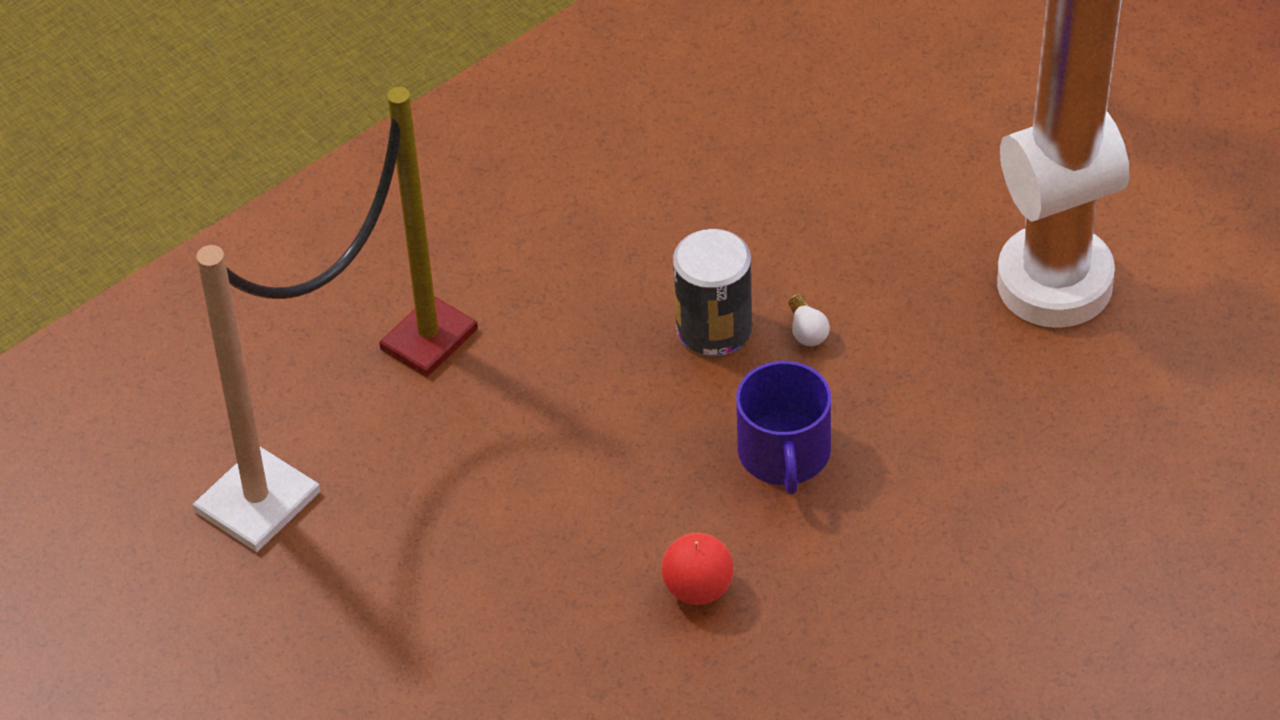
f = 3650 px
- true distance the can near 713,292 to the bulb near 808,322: 0.11 m
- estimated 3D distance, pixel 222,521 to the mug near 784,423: 0.54 m
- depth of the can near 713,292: 3.47 m
